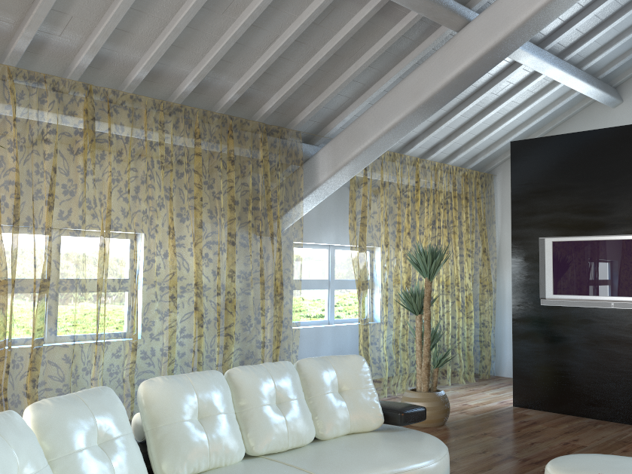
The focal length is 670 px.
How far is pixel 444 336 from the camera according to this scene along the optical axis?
1442 centimetres

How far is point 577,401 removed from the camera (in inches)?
238

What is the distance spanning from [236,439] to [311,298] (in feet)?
15.0

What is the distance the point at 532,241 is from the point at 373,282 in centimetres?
667

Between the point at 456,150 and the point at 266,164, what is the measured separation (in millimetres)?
8680

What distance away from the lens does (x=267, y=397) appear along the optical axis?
3.28 m

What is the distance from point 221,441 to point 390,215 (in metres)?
10.9

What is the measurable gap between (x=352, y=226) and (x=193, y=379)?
41.2 ft

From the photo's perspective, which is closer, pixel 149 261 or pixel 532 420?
pixel 532 420

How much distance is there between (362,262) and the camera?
23348 mm

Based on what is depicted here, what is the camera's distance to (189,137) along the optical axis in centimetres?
1000

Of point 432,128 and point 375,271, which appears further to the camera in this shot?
point 375,271

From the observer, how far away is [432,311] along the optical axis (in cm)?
1414

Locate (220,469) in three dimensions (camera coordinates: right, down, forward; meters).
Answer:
(-0.42, 1.01, 2.95)

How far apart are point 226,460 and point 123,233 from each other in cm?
730

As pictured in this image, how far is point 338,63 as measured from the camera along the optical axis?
5.60m

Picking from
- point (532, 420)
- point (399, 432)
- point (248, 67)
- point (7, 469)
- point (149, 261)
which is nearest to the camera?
point (7, 469)

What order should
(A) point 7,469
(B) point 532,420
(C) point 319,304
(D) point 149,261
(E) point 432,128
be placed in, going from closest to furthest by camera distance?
(A) point 7,469 → (B) point 532,420 → (E) point 432,128 → (C) point 319,304 → (D) point 149,261

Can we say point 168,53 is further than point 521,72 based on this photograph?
No

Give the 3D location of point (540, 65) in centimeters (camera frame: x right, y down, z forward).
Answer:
(209, -160, 614)

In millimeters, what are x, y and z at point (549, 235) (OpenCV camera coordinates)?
(2216, -14, 6293)

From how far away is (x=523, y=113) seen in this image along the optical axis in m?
7.56

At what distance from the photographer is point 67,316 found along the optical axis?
9.37 m
